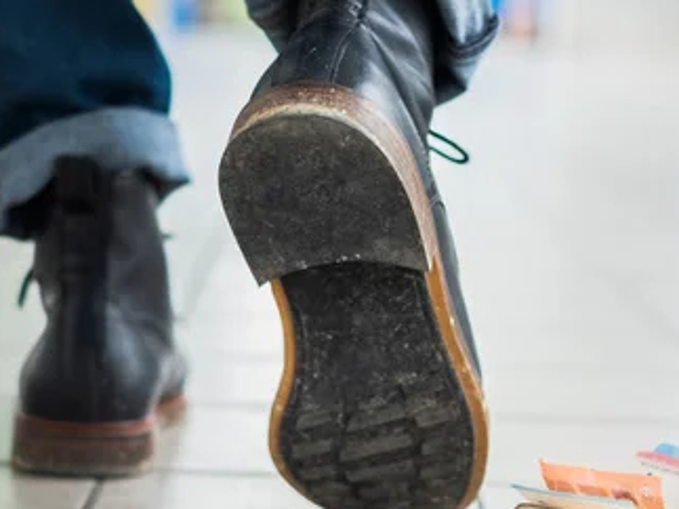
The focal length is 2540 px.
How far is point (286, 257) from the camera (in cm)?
107.5
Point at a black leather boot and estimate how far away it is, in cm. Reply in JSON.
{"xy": [97, 331], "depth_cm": 123.9}
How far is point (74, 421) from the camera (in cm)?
123.9
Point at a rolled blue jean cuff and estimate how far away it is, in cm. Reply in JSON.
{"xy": [76, 139], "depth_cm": 126.1}
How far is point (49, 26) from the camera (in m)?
1.255
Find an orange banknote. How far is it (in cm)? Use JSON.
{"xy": [625, 491], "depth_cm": 109.6}
